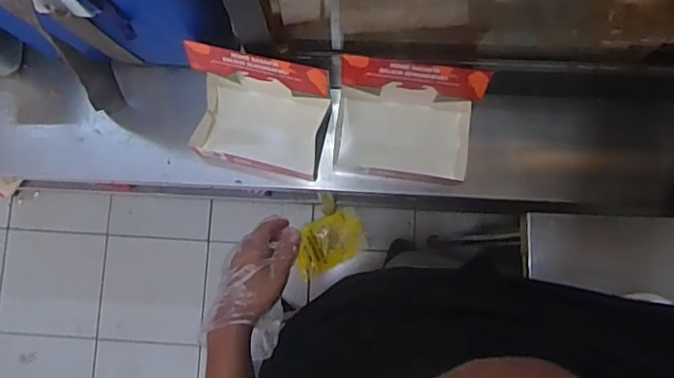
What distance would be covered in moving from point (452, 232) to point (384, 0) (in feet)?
3.278

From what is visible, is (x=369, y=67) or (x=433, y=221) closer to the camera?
(x=369, y=67)

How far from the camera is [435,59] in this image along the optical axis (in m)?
0.667

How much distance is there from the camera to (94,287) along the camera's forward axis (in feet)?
4.755

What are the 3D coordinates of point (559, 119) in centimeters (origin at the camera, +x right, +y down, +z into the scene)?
(32.5, -10.2, 78.4)

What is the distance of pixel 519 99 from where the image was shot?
2.595 ft

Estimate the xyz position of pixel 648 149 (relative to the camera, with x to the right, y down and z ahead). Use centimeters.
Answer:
(43.6, -5.5, 75.2)

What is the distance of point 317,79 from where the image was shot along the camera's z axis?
627mm

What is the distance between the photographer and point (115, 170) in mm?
771

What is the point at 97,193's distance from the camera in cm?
149.9

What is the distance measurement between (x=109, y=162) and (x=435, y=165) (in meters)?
0.467

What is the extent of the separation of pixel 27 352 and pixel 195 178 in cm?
96.9

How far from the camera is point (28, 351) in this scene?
4.553ft

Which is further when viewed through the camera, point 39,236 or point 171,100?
point 39,236

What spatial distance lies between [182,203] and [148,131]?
2.504ft

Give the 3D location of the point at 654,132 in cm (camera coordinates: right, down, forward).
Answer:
(43.9, -7.8, 74.4)

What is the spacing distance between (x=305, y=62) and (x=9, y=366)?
4.033 ft

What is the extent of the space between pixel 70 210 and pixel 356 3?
1184mm

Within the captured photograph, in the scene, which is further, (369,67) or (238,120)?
(238,120)

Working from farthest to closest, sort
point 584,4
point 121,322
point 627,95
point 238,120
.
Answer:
point 121,322
point 238,120
point 627,95
point 584,4

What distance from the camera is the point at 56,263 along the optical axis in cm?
146.6

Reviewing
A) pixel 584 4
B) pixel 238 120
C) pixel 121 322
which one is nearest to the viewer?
pixel 584 4

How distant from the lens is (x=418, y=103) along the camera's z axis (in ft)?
2.481
